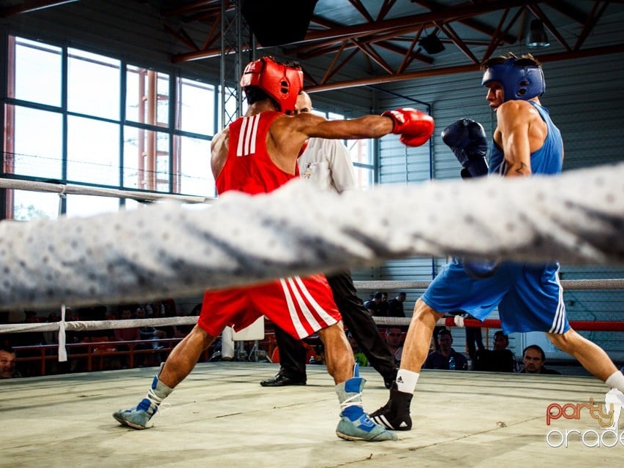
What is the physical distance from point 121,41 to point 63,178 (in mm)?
2669

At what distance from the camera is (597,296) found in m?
12.3

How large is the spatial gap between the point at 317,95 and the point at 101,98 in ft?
16.7

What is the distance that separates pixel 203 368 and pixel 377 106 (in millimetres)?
12398

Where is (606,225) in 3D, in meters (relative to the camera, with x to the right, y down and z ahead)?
(0.22, -0.01, 0.53)

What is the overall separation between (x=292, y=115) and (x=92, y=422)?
1.40 metres

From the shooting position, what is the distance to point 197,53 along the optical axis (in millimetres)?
11817

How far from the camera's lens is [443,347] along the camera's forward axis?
646cm

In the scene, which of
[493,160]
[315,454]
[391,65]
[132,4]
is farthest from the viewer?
[391,65]

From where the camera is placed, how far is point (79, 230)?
0.70 m

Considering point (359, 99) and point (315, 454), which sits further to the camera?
point (359, 99)

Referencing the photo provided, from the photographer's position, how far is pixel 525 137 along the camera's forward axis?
2295 millimetres

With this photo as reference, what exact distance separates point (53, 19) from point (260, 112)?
9.10 m

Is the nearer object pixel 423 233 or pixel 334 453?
pixel 423 233

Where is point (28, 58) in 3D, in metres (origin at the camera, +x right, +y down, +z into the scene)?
(-3.99, -2.47, 10.30)

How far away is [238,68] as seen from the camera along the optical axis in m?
8.00

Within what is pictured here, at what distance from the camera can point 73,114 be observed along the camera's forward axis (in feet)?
34.5

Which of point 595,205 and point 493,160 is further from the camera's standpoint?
point 493,160

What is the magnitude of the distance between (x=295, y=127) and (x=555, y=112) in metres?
12.4

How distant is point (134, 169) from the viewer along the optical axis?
443 inches

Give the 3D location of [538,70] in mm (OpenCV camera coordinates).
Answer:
(795, -575, 2553)

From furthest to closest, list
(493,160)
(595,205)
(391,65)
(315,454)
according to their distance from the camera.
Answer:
(391,65)
(493,160)
(315,454)
(595,205)

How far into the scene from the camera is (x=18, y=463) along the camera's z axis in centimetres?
203
